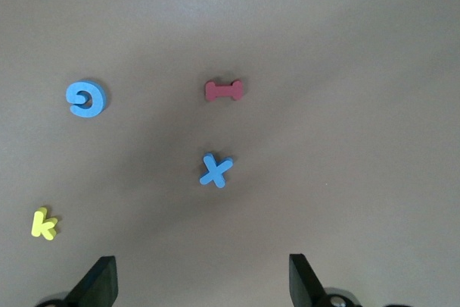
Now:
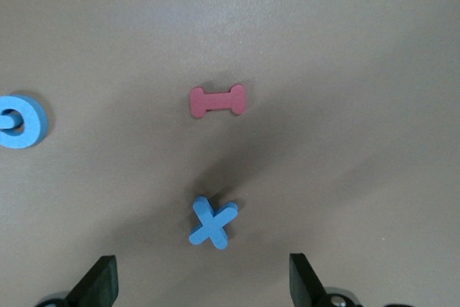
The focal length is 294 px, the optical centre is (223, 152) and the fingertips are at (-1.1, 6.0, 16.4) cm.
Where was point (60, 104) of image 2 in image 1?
[116, 87]
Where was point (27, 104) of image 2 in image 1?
[95, 88]
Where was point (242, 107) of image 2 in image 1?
[240, 95]
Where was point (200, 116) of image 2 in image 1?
[211, 100]
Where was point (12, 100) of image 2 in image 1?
[85, 85]
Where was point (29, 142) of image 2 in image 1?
[95, 113]
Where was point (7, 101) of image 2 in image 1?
[81, 85]
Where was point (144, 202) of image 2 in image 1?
[170, 155]
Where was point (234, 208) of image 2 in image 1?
[231, 161]
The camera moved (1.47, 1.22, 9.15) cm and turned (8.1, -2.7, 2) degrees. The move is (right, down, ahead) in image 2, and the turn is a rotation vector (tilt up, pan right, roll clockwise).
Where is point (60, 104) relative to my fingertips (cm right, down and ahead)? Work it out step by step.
In image 1: (116, 87)
Lens distortion: small
With the camera's turn undone = (116, 87) rotated by (-8.1, 2.7, -2) degrees = (132, 134)
Parallax in x = 132 − 60 = 72 px
Pixels from centre = 132 − 223 = -91 px
Depth = (focal length × move right − pixels from centre × move ahead) ÷ parallax = (294 × 1.47 − (-91) × 9.15) ÷ 72 = (432.18 − (-832.65)) ÷ 72 = 1264.83 ÷ 72 = 17.6 cm
Right of the camera = (x − centre x) × depth ÷ focal length = (60 − 223) × 17.6 ÷ 294 = -9.8 cm
Down from the camera = (y − centre y) × depth ÷ focal length = (104 − 152) × 17.6 ÷ 294 = -2.9 cm
Offset = (right, down, depth) − fingertips = (-9.8, -2.9, 17.6) − (-1.1, 6.0, 16.4) = (-8.7, -8.9, 1.2) cm
If I closed now, would that point be between the fingertips? no
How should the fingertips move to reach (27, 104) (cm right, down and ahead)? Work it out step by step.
In image 1: (95, 88)
Lens distortion: small
With the camera's turn undone = (95, 88) rotated by (-8.1, 2.7, -2) degrees = (112, 135)
Parallax in x = 112 − 27 = 85 px
Pixels from centre = 112 − 223 = -111 px
Depth = (focal length × move right − pixels from centre × move ahead) ÷ parallax = (294 × 1.47 − (-111) × 9.15) ÷ 85 = (432.18 − (-1015.65)) ÷ 85 = 1447.83 ÷ 85 = 17.0 cm
Right of the camera = (x − centre x) × depth ÷ focal length = (27 − 223) × 17.0 ÷ 294 = -11.3 cm
Down from the camera = (y − centre y) × depth ÷ focal length = (104 − 152) × 17.0 ÷ 294 = -2.8 cm
Offset = (right, down, depth) − fingertips = (-11.3, -2.8, 17.0) − (-1.1, 6.0, 16.4) = (-10.2, -8.8, 0.6) cm
If I closed now, would that point be between the fingertips? no
